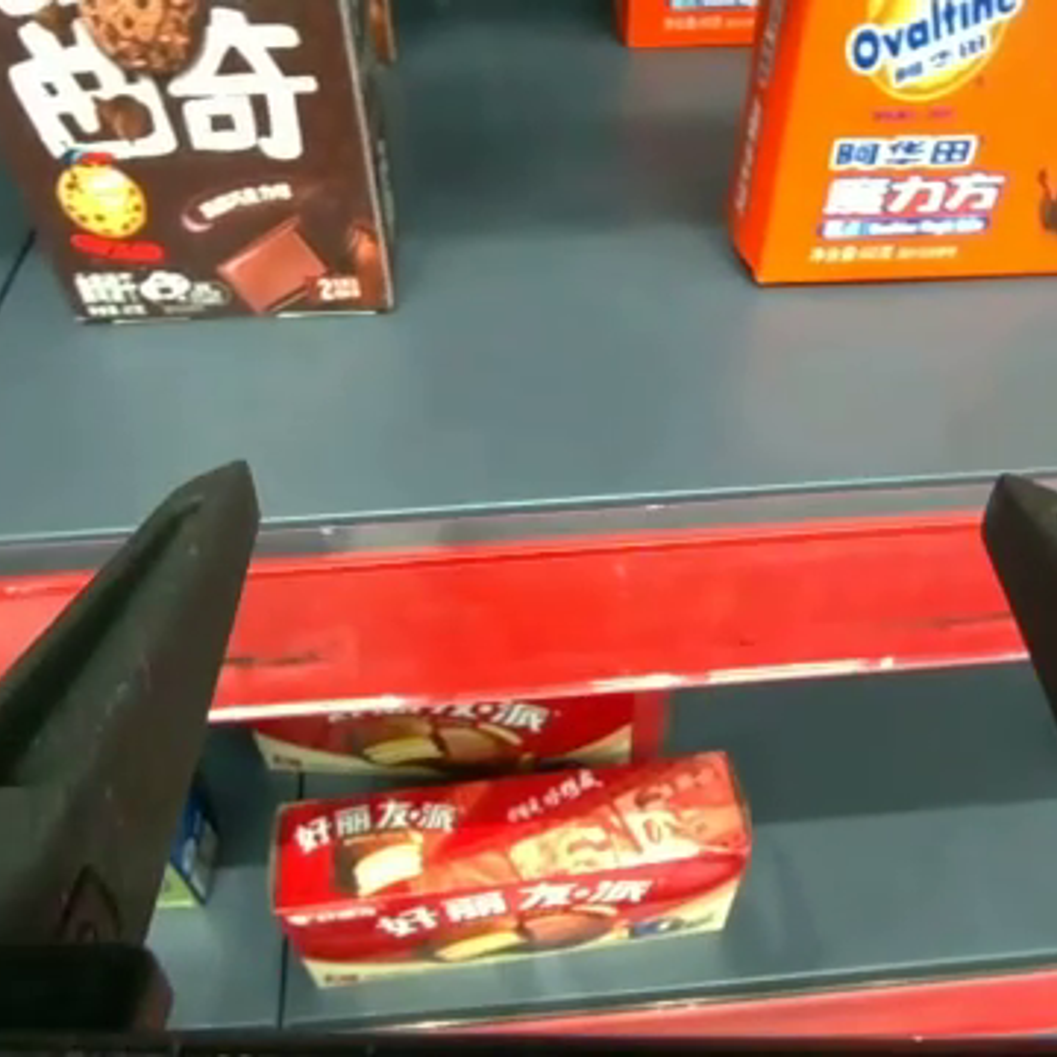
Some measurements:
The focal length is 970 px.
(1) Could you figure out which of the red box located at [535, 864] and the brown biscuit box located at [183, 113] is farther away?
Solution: The red box
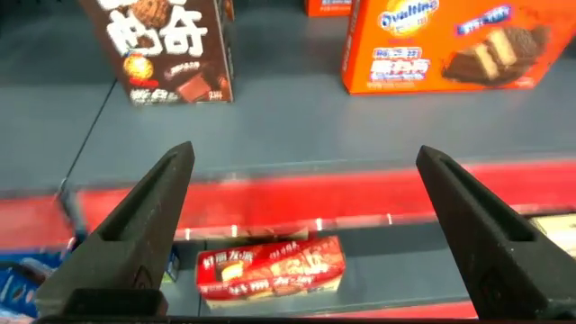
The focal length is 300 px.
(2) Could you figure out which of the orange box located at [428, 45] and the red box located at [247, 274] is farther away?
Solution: The red box
